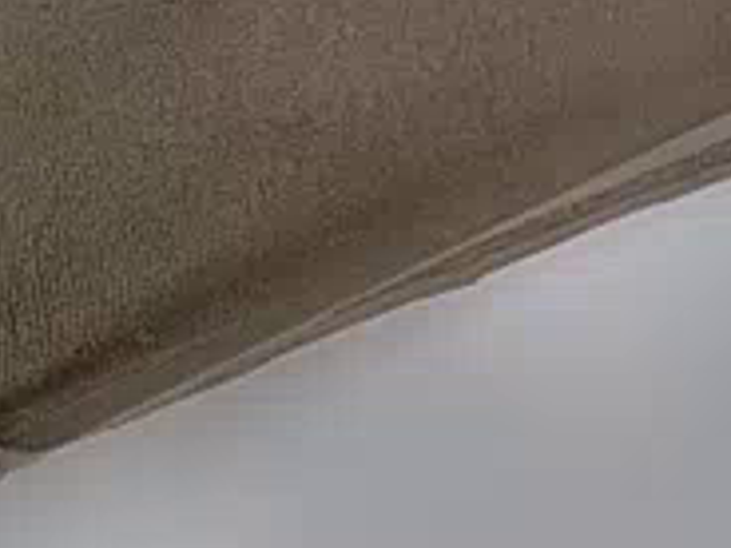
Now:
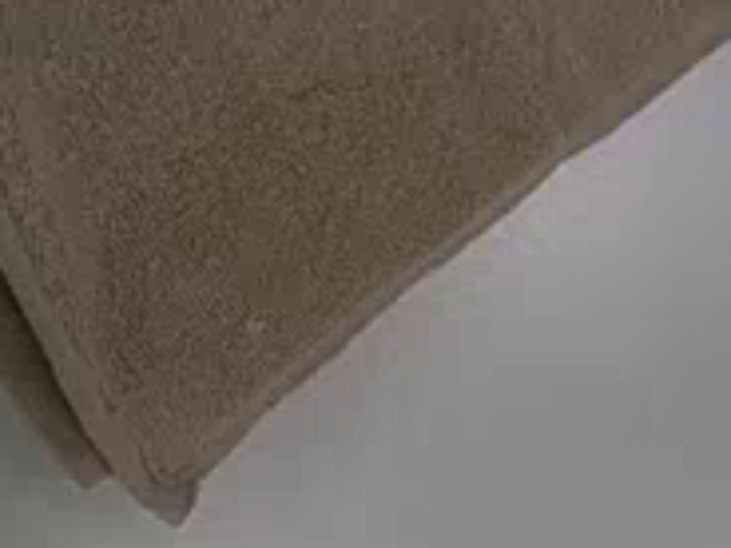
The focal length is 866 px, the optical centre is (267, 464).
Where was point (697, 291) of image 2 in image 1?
[593, 421]
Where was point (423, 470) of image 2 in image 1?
[327, 518]
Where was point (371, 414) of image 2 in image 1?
[295, 465]
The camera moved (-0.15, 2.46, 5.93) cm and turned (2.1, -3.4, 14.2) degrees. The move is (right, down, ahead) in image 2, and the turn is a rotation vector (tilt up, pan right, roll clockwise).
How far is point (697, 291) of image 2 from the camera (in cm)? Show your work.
Same point in image 1: (593, 421)
Lens distortion: small
Without the rotation = (593, 421) rotated by (-2.1, 3.4, -14.2) degrees = (634, 365)
Parallax in y = 365 - 291 = 74 px
Pixels from centre = 365 - 464 = -99 px
Depth = (focal length * move down - pixels from centre * move ahead) / parallax = (866 * 2.46 - (-99) * 5.93) / 74 = (2130.36 - (-587.07)) / 74 = 2717.43 / 74 = 36.7 cm
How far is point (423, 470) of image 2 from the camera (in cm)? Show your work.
Same point in image 1: (327, 518)
Lens distortion: small
Without the rotation = (327, 518) rotated by (-2.1, 3.4, -14.2) degrees = (394, 527)
Parallax in y = 527 - 470 = 57 px
Pixels from centre = 527 - 464 = 63 px
Depth = (focal length * move down - pixels from centre * move ahead) / parallax = (866 * 2.46 - 63 * 5.93) / 57 = (2130.36 - 373.59) / 57 = 1756.77 / 57 = 30.8 cm
